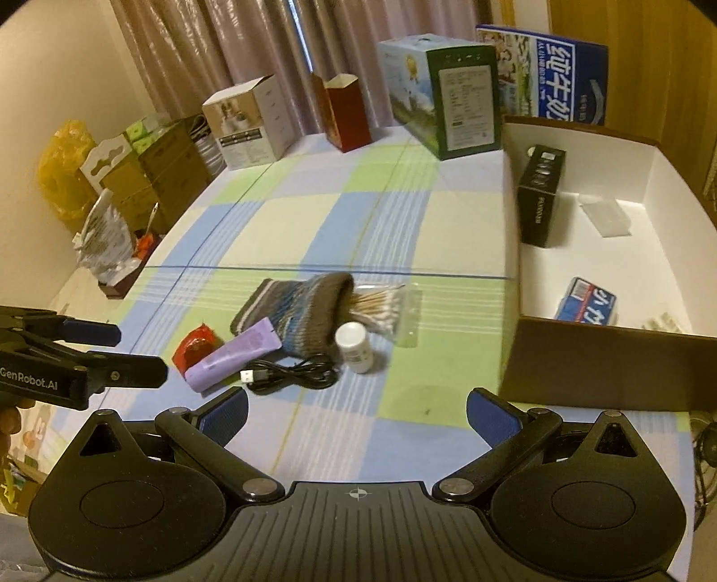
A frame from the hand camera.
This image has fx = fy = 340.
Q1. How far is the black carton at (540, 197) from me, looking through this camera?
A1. Around 30.5 cm

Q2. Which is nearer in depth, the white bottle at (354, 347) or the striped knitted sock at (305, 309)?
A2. The white bottle

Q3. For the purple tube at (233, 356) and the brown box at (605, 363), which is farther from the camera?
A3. The purple tube

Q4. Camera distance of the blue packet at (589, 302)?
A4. Around 26.0 cm

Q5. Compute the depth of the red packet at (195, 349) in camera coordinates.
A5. Around 34.4 cm

